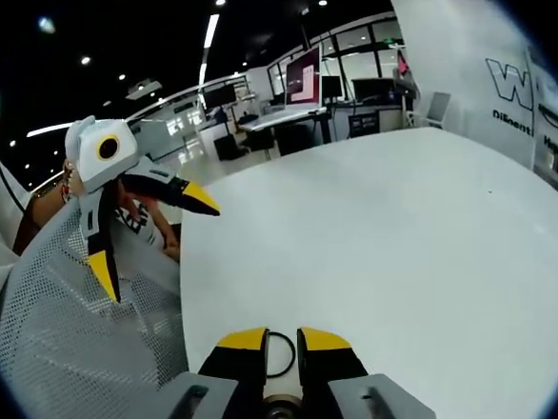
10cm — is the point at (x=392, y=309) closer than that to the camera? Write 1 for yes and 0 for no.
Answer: 0
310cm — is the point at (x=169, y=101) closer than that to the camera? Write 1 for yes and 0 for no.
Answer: 0
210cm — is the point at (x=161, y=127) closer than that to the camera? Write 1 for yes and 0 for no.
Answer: 0
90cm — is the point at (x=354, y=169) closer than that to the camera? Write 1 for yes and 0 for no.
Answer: 1
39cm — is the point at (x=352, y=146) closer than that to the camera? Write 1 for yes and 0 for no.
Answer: 0
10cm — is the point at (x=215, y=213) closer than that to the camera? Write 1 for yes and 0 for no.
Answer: 0
